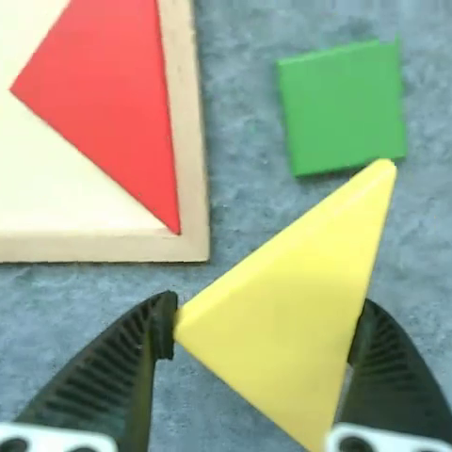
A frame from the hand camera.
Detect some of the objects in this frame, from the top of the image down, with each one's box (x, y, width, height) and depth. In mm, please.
1. red triangle block: [11, 0, 170, 234], 127 mm
2. green square block: [279, 40, 128, 136], 124 mm

